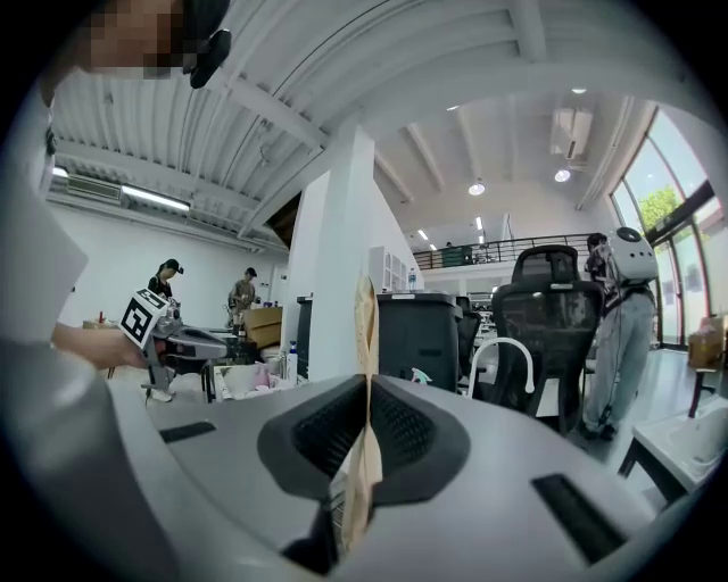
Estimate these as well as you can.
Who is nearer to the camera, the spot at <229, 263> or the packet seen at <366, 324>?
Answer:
the packet seen at <366, 324>
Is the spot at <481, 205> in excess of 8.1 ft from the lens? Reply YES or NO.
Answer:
YES
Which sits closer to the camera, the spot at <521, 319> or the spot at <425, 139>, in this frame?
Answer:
the spot at <521, 319>
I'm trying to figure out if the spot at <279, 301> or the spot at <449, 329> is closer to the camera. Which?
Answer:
the spot at <449, 329>
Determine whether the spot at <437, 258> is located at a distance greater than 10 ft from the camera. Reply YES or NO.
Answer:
YES
